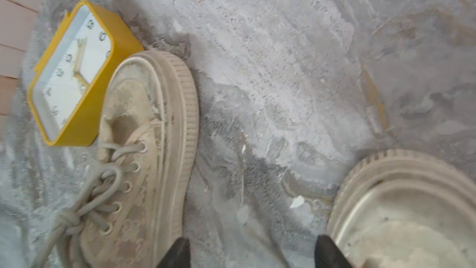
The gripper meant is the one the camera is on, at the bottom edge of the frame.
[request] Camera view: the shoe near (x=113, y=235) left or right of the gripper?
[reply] Going by the photo, left.
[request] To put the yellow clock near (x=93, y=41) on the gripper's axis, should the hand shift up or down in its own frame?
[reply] It's up.
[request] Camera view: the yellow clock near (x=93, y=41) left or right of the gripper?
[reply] Going by the photo, left.
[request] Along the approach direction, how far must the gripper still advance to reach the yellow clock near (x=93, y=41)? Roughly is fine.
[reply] Around 22 cm forward.
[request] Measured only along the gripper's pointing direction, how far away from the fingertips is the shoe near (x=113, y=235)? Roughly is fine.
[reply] Looks like 7 cm.
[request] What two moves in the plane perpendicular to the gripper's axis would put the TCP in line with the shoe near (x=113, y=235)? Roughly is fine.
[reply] It's 11 cm left and 8 cm down in the gripper's frame.
